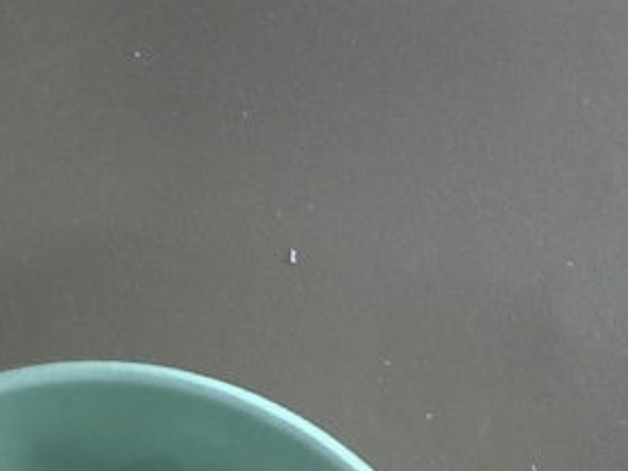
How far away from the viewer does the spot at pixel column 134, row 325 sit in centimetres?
about 21.9 centimetres

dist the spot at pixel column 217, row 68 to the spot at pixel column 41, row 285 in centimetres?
about 6.2 centimetres

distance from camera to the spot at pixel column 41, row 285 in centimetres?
about 22.0 centimetres

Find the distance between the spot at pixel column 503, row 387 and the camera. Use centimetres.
about 21.5 centimetres

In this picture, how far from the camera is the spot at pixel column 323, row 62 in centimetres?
about 22.6 centimetres

